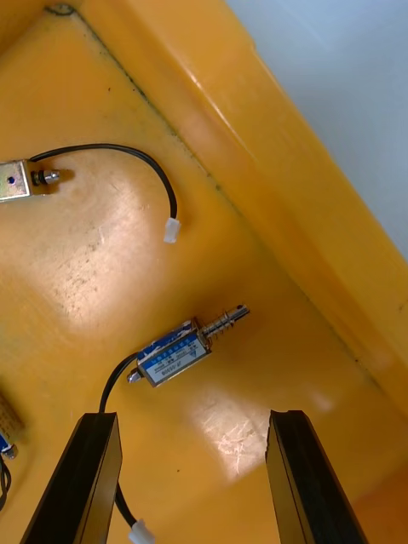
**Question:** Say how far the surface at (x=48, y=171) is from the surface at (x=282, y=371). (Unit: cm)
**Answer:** 13.7 centimetres

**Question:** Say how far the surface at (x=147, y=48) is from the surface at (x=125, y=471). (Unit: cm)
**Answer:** 18.6 centimetres

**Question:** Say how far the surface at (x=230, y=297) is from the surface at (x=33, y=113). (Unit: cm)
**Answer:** 11.5 centimetres

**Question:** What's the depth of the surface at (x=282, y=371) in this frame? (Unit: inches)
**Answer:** 6.5 inches

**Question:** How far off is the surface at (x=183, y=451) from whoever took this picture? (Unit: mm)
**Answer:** 172 millimetres

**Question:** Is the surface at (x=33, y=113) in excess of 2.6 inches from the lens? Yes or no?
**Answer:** Yes

